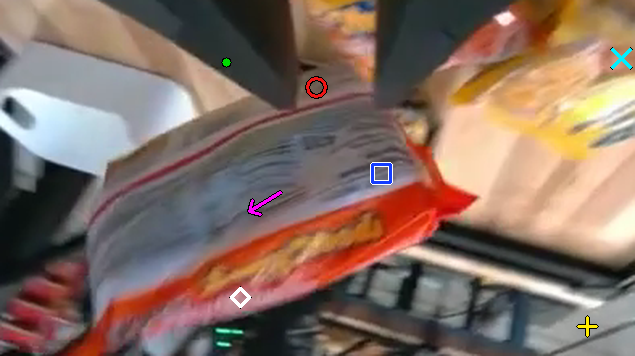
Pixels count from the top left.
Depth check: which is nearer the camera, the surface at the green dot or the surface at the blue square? the surface at the green dot
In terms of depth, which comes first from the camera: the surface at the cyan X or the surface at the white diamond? the surface at the white diamond
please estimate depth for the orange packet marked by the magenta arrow roughly 16.3 centimetres
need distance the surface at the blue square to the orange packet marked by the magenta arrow roughly 4.2 centimetres
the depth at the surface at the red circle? roughly 17.9 centimetres
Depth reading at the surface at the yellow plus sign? roughly 372.4 centimetres
